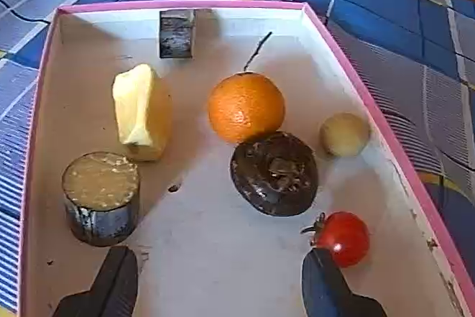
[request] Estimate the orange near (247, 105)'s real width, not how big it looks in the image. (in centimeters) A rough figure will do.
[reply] Roughly 4 cm
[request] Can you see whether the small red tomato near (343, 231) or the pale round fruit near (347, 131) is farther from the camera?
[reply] The pale round fruit
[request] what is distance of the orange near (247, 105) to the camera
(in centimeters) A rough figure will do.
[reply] Roughly 23 cm
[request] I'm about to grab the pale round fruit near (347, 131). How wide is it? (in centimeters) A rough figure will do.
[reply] Roughly 3 cm
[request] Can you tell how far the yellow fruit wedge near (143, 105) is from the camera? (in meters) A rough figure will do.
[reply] Roughly 0.21 m
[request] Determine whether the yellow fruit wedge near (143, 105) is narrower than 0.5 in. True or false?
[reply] False
